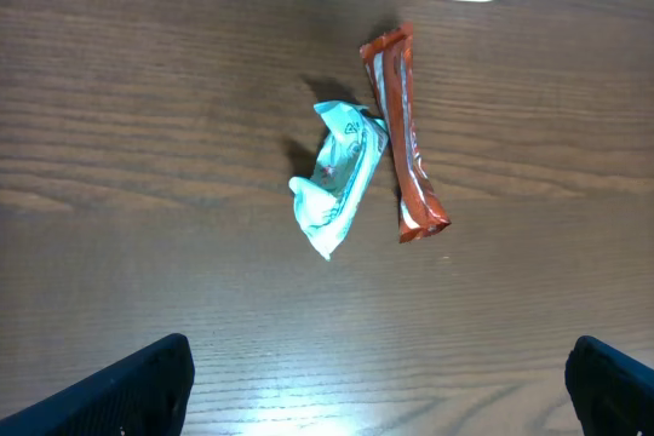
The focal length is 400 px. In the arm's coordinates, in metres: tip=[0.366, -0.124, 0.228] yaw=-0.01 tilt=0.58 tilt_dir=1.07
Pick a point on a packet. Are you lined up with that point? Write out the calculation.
Packet: pixel (386, 53)
Where the gripper would land: (290, 273)
Error right in the image ≈ 0.069 m
Error up in the image ≈ 0.179 m
Image right, in the arm's axes = (cos(yaw), sin(yaw)) = (cos(-0.01), sin(-0.01)) = (1.000, -0.010)
Image up, in the arm's axes = (-sin(yaw), cos(yaw)) = (0.010, 1.000)
Move = error right × image right + error up × image up = 0.069 × (1.000, -0.010) + 0.179 × (0.010, 1.000) = (0.071, 0.178) m
New position = tip + move = (0.366, -0.124) + (0.071, 0.178) = (0.437, 0.054) m
Distance to move = √(0.071² + 0.178²) = 0.192 m
Lined up (within 0.02 m)? 0.192 ≥ 0.02, so no
